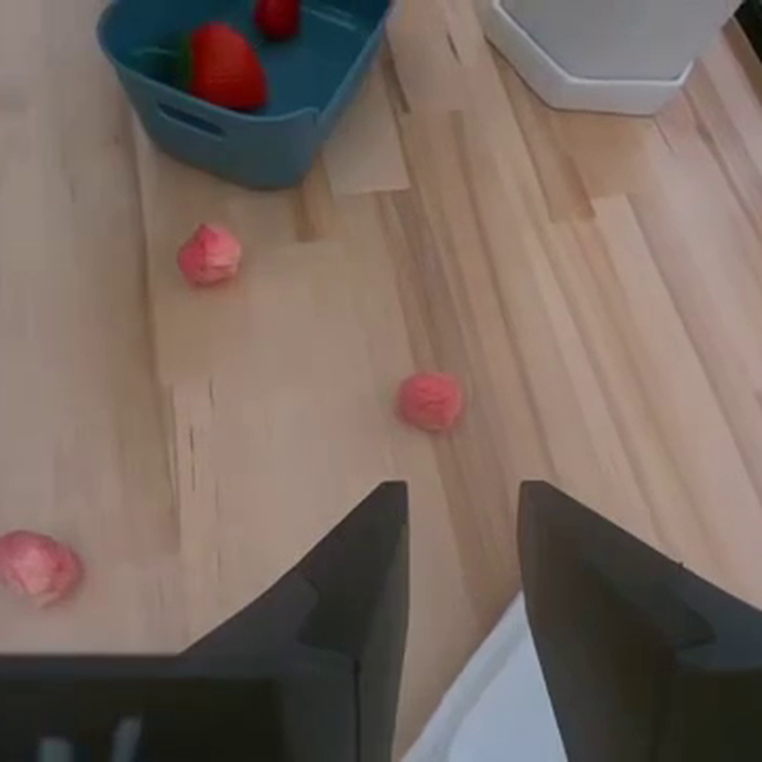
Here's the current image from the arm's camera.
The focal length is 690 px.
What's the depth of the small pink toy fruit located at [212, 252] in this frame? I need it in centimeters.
30.4 cm
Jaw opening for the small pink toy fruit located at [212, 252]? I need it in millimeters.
27 mm
